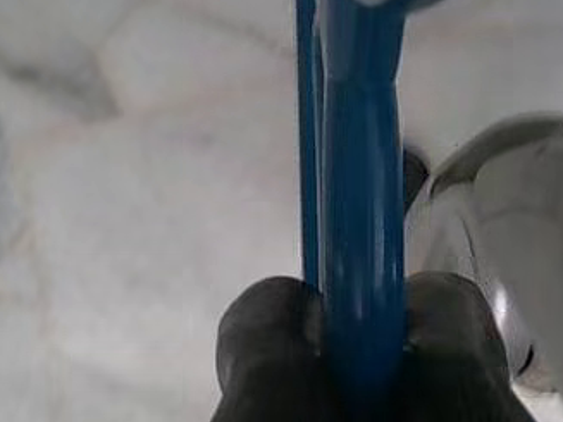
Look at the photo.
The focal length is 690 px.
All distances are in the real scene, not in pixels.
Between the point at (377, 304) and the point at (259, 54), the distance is 542 mm.
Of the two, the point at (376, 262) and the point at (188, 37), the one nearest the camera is the point at (376, 262).
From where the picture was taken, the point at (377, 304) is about 73 mm away.
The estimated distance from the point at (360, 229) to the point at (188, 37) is 555 mm.
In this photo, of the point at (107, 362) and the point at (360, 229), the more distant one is the point at (107, 362).
